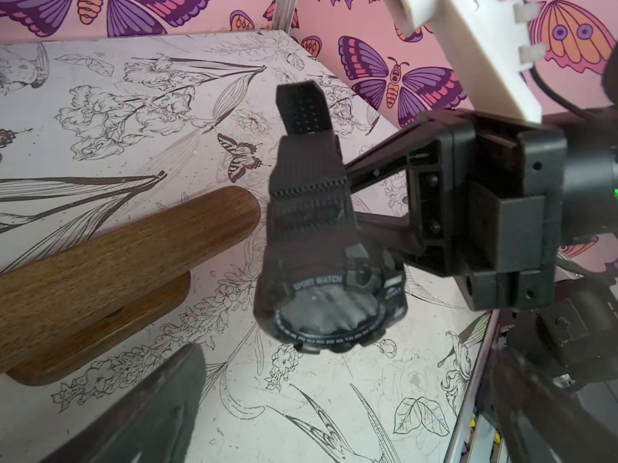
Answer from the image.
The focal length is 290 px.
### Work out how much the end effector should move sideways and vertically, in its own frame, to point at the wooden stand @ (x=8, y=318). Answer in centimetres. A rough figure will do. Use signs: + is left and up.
(20, -5)

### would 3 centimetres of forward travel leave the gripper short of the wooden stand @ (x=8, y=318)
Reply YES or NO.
YES

